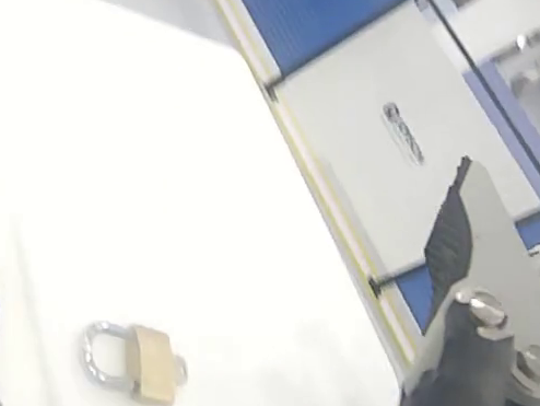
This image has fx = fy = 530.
<question>Would a 0.03 m slot accommodate the lock @ [152, 378] widthwise? Return JSON.</question>
<answer>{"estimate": false}</answer>
<question>Compute the depth of the lock @ [152, 378] in camera coordinates. (Unit: m) No need to be exact. Return JSON.</question>
<answer>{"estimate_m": 0.34}</answer>
